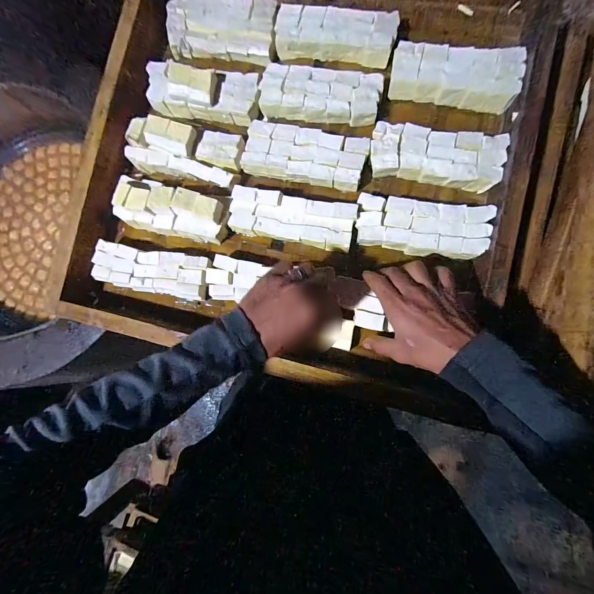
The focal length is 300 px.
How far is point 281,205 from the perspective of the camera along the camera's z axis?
1.327 feet

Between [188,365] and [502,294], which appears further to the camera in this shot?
[502,294]

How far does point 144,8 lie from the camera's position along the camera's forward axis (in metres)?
0.456

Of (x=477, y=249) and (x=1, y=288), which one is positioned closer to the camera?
(x=477, y=249)

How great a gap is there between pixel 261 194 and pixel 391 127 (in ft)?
0.653

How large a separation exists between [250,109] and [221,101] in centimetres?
4.5

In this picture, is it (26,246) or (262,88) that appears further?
(26,246)

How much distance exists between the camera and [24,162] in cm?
119.7

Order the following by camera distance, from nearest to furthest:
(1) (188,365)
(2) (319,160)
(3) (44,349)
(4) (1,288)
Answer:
(1) (188,365)
(2) (319,160)
(3) (44,349)
(4) (1,288)

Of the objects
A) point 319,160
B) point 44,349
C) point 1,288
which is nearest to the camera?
point 319,160

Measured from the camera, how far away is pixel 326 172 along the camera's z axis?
0.405m

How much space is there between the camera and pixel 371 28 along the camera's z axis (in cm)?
41.9

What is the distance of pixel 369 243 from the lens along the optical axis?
39.7 cm

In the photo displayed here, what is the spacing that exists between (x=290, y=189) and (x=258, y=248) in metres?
0.100

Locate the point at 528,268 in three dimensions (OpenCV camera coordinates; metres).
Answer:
(0.315, -0.038, 0.403)

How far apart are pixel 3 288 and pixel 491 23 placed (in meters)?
1.596

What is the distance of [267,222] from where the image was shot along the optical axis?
0.412 metres

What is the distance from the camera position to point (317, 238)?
403mm

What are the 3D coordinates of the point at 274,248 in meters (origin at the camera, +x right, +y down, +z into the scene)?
(-0.033, -0.072, 0.442)

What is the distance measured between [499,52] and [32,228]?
152.1 cm

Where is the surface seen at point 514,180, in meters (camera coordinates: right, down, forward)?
(0.269, -0.143, 0.365)

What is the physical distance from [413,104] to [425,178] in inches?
4.98

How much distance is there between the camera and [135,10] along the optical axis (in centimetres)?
44.9
